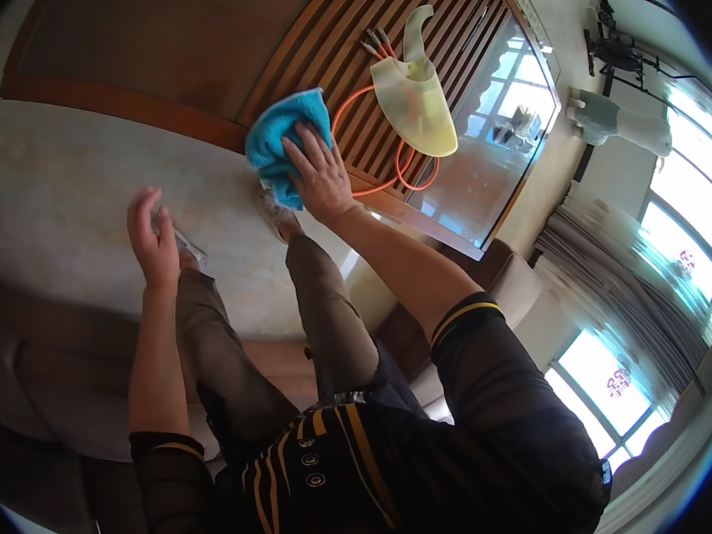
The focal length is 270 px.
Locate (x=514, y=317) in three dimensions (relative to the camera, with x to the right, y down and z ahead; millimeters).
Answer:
(944, 301, 1406)

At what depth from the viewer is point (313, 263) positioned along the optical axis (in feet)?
2.078

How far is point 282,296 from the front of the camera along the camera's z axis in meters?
1.103

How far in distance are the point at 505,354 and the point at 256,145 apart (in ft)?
1.235

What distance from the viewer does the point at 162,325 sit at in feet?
0.933

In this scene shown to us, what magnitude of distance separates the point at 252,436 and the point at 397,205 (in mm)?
537

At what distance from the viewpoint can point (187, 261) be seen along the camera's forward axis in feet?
2.336

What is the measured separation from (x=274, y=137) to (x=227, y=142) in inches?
2.70

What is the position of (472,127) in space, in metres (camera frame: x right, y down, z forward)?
(1.594, -1.838, 3.064)

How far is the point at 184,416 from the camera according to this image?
27.9 centimetres

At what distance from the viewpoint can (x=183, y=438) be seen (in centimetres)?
24.3

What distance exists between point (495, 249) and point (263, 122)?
3.687 feet

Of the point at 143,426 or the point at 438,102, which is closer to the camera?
the point at 143,426

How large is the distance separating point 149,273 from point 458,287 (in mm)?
390

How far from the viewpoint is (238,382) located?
45.7 cm

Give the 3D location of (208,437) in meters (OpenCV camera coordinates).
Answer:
(-0.272, 0.327, 0.385)

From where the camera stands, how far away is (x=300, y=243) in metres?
0.791

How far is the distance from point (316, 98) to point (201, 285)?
1.886 ft

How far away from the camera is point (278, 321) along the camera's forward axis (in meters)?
1.193
